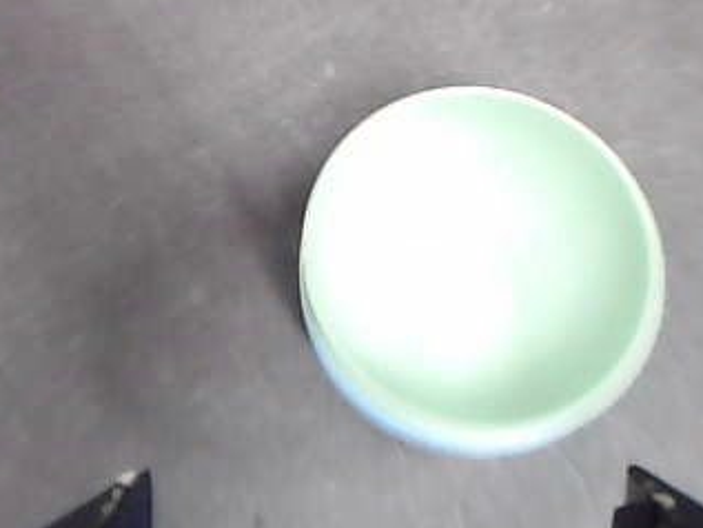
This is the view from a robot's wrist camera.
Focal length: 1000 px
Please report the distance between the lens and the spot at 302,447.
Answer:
0.434 meters
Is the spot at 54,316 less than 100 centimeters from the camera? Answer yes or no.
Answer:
Yes
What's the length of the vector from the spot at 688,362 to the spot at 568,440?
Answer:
0.068 meters
